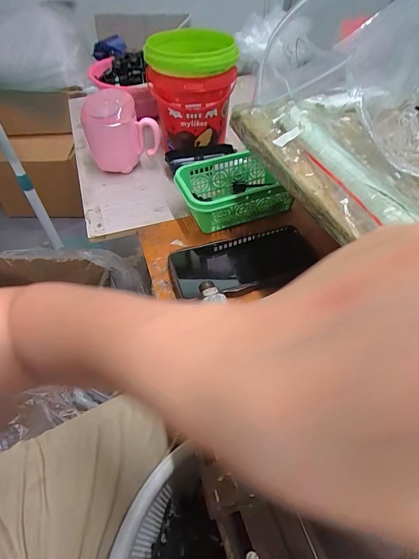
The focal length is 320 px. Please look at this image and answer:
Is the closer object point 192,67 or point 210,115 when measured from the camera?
point 192,67

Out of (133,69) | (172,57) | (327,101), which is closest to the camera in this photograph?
(327,101)

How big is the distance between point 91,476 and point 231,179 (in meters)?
0.41

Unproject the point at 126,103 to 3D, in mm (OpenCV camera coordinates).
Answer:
(-118, -251, 453)

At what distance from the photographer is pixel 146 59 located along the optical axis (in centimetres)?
45.7

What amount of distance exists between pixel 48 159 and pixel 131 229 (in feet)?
3.67

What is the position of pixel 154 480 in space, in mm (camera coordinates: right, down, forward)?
(-66, 243, 384)

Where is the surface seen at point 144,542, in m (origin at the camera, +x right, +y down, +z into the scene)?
(-0.080, 0.324, 0.392)

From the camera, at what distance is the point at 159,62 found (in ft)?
1.42

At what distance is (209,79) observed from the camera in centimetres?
43.7

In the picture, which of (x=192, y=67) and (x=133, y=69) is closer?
(x=192, y=67)

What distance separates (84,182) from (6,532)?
0.44 metres

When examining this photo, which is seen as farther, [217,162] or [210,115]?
[210,115]

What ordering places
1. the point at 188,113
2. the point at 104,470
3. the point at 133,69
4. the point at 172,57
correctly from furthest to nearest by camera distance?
the point at 133,69
the point at 188,113
the point at 172,57
the point at 104,470

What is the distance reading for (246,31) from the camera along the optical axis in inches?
29.14

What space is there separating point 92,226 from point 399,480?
1.424 ft

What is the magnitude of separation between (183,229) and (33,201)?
91.5cm

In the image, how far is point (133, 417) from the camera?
39.9cm

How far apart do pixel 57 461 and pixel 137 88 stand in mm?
574

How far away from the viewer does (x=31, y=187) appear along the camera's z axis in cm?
104.5

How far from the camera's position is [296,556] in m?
0.19

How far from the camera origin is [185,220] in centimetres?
43.7

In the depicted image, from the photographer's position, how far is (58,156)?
1.31 metres
